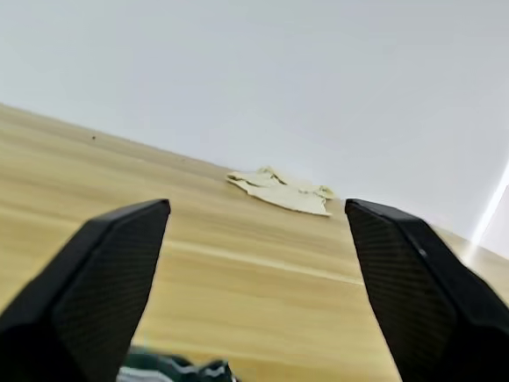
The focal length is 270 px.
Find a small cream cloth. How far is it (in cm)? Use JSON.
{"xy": [268, 184], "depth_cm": 57.0}
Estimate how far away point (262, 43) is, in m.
0.514
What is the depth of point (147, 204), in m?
0.085
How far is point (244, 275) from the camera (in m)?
0.252
